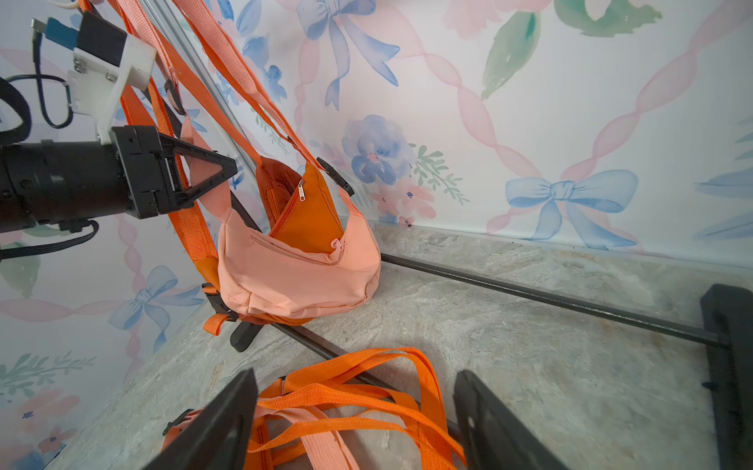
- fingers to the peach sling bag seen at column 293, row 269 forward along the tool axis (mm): 272
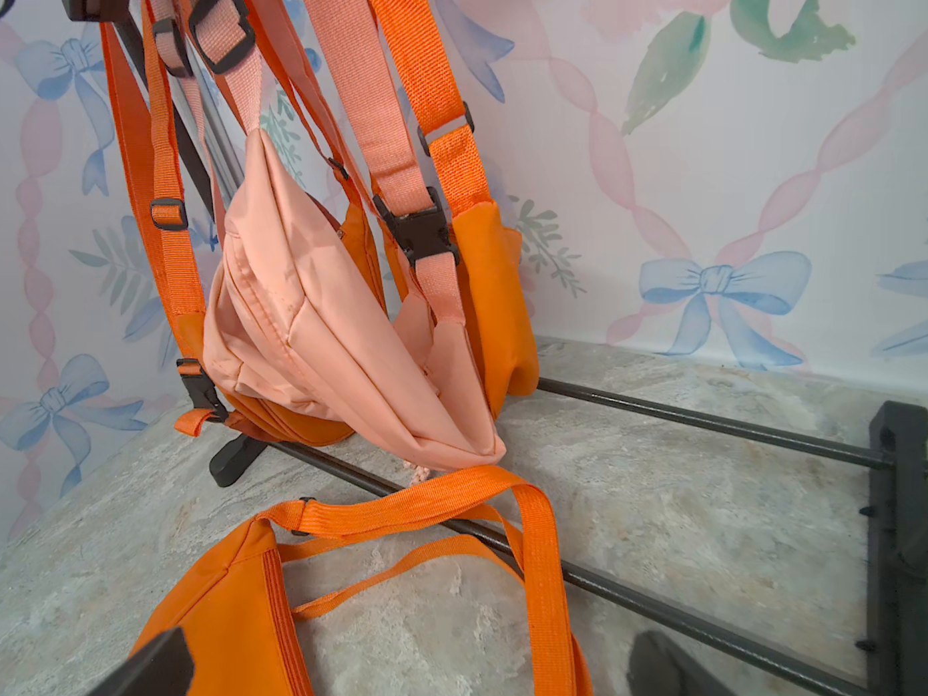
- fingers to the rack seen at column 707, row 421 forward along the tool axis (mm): 301
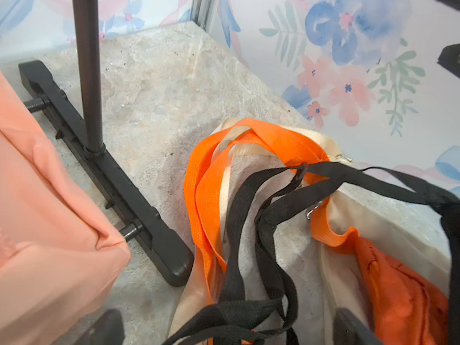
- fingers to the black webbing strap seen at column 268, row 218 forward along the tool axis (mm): 198
